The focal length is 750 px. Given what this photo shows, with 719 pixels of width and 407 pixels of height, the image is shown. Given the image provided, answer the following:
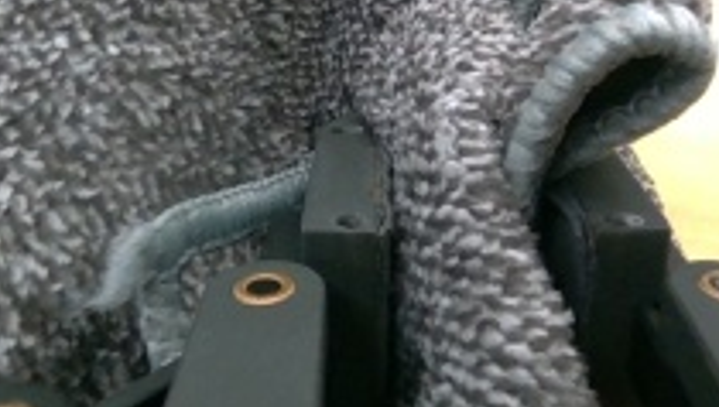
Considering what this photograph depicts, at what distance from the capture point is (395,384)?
78mm

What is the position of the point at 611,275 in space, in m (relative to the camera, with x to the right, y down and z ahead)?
(0.025, 0.007, 0.074)

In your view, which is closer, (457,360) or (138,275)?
(457,360)

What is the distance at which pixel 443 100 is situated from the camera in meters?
0.081

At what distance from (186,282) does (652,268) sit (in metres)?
0.056

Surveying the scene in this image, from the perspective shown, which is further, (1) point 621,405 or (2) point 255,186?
(2) point 255,186

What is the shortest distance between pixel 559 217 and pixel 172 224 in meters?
0.048

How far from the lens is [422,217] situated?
7.8 centimetres

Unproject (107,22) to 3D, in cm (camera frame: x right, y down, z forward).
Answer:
(-3.3, -2.4, 9.6)

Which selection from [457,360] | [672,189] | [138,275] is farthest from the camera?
[672,189]

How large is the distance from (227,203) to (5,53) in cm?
3.3

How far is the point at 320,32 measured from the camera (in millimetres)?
108

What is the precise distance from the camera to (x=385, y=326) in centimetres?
7.7

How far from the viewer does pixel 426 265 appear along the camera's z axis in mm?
77

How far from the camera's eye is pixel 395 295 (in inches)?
3.11

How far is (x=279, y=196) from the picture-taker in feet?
0.330

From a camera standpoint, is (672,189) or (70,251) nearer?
(70,251)

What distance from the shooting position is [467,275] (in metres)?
0.075

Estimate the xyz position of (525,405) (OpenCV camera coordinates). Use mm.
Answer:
(15, 18, 70)

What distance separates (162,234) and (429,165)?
3.7cm

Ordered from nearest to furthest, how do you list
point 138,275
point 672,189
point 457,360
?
point 457,360, point 138,275, point 672,189

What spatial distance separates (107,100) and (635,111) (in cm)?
6.4
